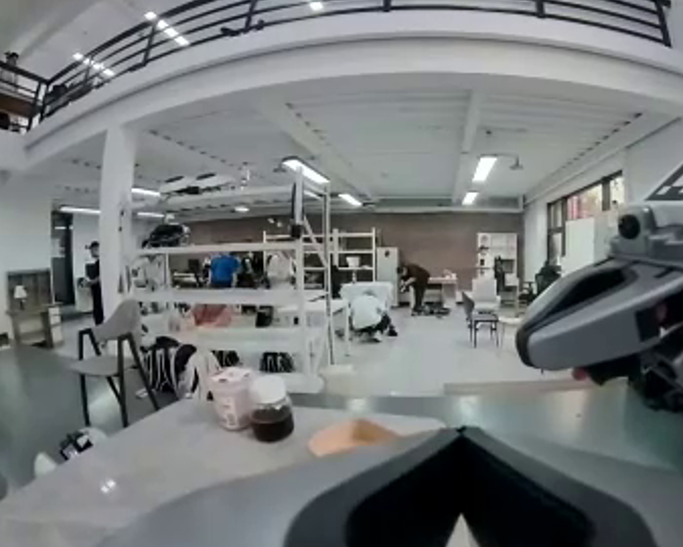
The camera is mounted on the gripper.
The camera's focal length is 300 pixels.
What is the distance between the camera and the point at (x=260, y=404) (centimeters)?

53.4 centimeters

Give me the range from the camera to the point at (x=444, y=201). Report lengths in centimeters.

532.3 centimeters

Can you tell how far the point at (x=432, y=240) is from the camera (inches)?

216.2 inches

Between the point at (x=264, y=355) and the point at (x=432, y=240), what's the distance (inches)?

144.6 inches

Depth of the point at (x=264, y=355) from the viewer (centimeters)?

317.1 centimeters

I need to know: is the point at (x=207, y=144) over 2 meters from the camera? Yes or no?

yes

